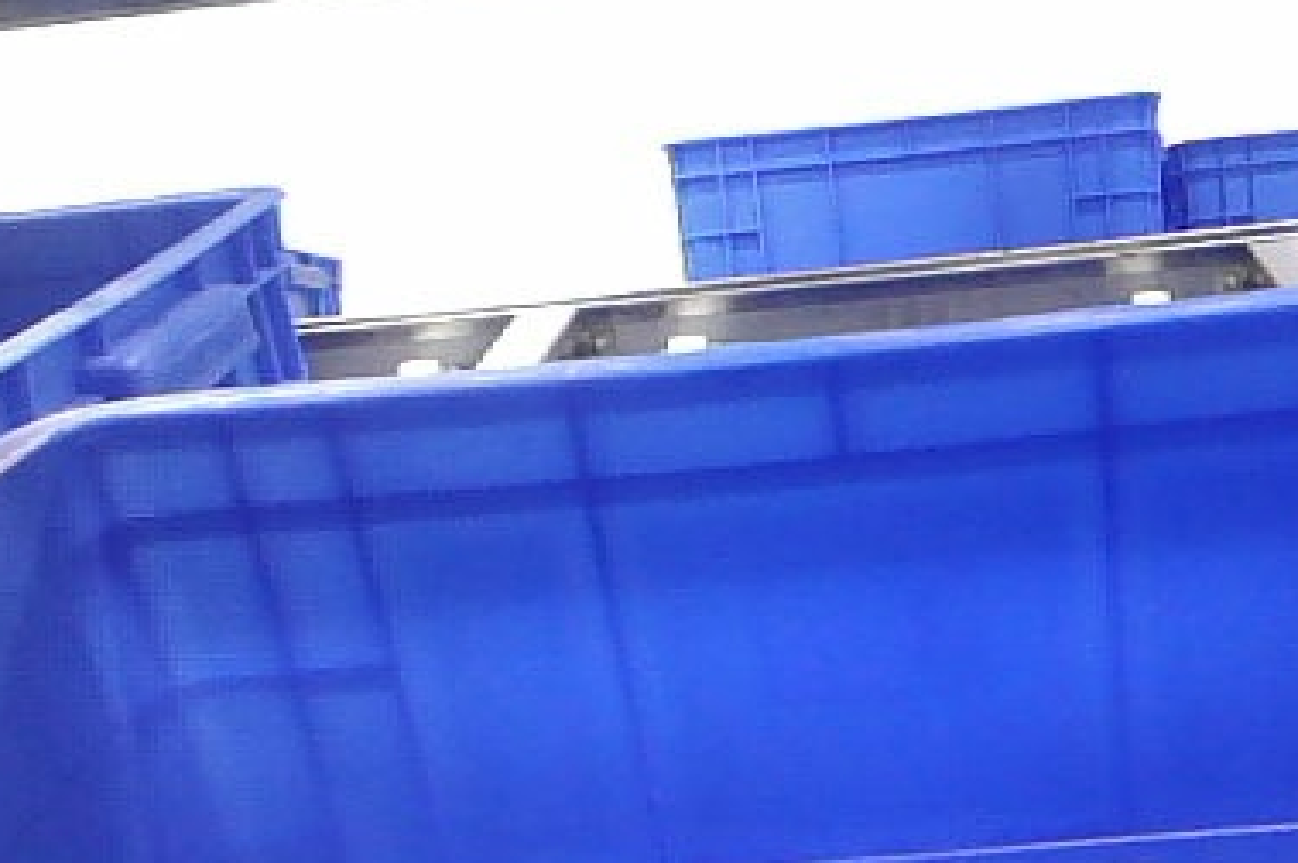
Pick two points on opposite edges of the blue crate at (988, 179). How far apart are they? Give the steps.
Actual size: about 42.9 cm
Edges: (679, 213), (1159, 162)
Apparent size = sqrt((1159 - 679)^2 + (213 - 162)^2) = 483 px
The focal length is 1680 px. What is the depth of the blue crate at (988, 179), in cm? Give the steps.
Distance from the camera = focal length * actual size / apparent size = 1680 * 42.9 / 483 = 149.2 cm
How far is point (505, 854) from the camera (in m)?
0.504
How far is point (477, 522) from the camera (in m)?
0.458
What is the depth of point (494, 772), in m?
0.492
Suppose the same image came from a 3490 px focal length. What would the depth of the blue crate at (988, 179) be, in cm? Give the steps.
Distance from the camera = focal length * actual size / apparent size = 3490 * 42.9 / 483 = 310.0 cm
